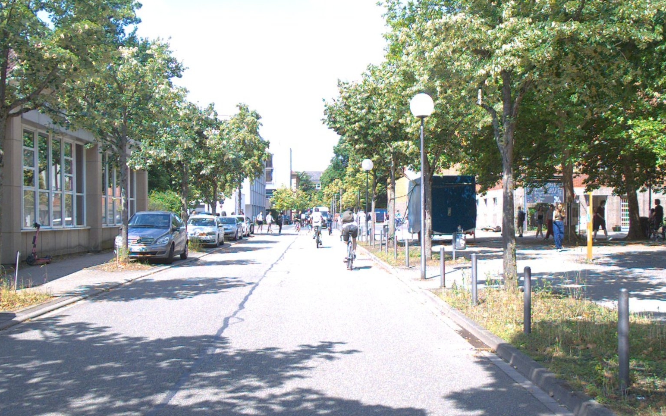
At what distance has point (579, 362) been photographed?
6855mm

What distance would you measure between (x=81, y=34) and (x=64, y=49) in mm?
713

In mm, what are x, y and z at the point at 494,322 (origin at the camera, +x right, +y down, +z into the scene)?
(2162, 1467, 9358)

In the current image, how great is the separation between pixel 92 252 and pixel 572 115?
1871cm

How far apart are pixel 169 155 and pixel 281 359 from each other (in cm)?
2062

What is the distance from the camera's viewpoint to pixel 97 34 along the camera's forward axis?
480 inches

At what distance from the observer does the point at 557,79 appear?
36.1ft

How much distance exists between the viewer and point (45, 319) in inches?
418

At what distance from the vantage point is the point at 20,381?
6572mm

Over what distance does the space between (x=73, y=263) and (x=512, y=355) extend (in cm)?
1818

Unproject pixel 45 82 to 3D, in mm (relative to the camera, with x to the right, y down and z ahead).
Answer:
(-5326, -2206, 12860)

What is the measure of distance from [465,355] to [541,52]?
13.7ft

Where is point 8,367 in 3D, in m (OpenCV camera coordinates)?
(-3.36, 1.58, 7.19)

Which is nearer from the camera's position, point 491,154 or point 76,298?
point 76,298

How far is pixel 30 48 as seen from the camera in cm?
1154

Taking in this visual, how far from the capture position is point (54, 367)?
713 centimetres

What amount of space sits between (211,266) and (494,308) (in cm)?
1283

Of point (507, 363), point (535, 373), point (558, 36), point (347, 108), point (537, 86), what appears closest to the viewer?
point (535, 373)

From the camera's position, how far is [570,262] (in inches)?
713

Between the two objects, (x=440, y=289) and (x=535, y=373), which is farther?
(x=440, y=289)

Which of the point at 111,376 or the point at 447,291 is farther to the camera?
the point at 447,291

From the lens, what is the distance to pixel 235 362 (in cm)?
727

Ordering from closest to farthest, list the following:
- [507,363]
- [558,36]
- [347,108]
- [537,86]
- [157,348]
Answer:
[507,363] → [157,348] → [558,36] → [537,86] → [347,108]
